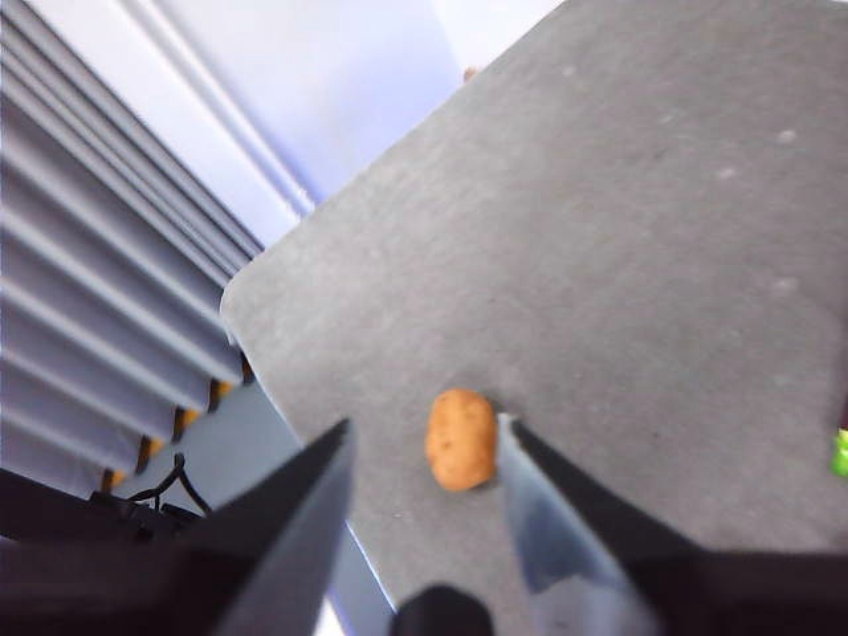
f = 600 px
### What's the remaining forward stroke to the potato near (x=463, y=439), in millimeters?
about 315 millimeters

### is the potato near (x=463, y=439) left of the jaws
no

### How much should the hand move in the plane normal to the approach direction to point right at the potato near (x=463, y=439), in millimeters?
right 25 millimeters / down 206 millimeters

